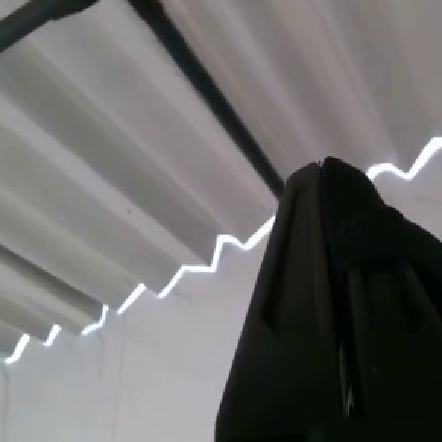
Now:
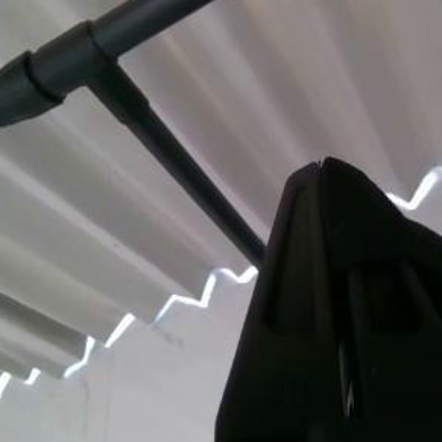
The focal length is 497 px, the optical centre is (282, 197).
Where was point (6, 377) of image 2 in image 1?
[26, 338]
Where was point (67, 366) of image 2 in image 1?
[84, 326]
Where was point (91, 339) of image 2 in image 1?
[106, 306]
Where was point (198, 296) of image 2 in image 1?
[208, 262]
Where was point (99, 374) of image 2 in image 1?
[113, 337]
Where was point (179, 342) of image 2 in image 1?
[189, 305]
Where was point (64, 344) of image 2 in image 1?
[82, 305]
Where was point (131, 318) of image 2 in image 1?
[143, 287]
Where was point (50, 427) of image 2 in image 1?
[67, 386]
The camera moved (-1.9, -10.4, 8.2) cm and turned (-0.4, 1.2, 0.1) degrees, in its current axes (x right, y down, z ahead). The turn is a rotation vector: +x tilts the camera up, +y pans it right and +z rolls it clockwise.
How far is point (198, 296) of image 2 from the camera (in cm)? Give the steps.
Same point in image 1: (208, 262)
Lens distortion: small
Corrected for the turn = (208, 262) rotated by (0.4, -1.2, -0.1) degrees = (198, 259)
Disparity in y = 259 - 296 = -37 px
Pixels from centre = 259 - 197 = 62 px
Depth = (focal length * move down - pixels from centre * move ahead) / disparity = (497 * (-10.4) - 62 * 8.2) / (-37) = (-5168.8 - 508.4) / (-37) = -5677.2 / (-37) = 153.4 cm
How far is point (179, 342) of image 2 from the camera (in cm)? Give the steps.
Same point in image 1: (189, 305)
Lens distortion: small
Corrected for the turn = (189, 305) rotated by (0.4, -1.2, -0.1) degrees = (179, 302)
Disparity in y = 302 - 342 = -40 px
Pixels from centre = 302 - 197 = 105 px
Depth = (focal length * move down - pixels from centre * move ahead) / disparity = (497 * (-10.4) - 105 * 8.2) / (-40) = (-5168.8 - 861) / (-40) = -6029.8 / (-40) = 150.7 cm
